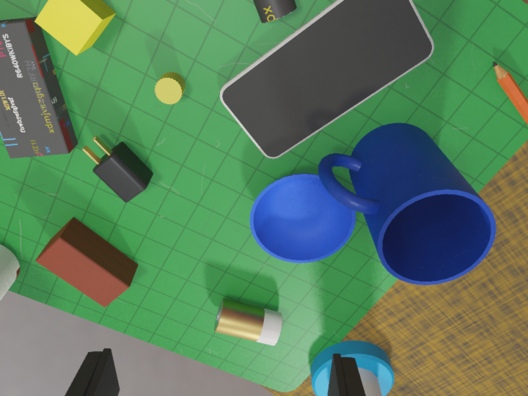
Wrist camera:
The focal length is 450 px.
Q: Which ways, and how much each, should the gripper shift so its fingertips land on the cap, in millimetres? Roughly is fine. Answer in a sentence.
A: It's 60 mm to the left, 6 mm up and 243 mm forward.
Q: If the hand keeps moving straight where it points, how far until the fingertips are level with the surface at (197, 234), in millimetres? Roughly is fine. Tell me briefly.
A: Close to 260 mm.
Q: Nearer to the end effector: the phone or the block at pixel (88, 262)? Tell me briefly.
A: Should be the phone.
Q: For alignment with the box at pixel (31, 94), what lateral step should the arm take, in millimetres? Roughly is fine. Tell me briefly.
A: Estimate: 161 mm to the left.
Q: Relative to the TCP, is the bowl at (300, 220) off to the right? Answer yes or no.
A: Yes
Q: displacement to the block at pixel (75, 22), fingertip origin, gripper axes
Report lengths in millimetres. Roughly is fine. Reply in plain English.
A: Should be 114 mm to the left, 54 mm up and 228 mm forward.
